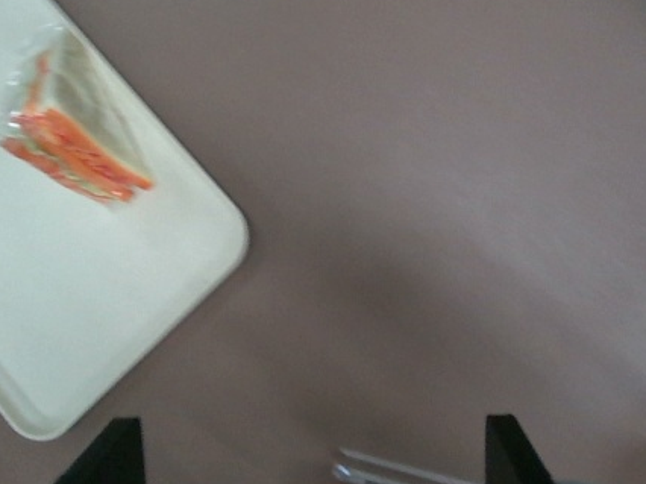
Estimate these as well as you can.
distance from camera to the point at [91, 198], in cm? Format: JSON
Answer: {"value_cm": 49.0}
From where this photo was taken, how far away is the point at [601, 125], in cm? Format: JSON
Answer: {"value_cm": 41.4}
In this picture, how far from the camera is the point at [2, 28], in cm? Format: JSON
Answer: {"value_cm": 50.8}
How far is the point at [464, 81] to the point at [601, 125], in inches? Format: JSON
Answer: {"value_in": 4.1}
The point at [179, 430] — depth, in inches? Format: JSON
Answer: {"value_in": 19.0}
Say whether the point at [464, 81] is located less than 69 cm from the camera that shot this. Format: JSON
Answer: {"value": true}
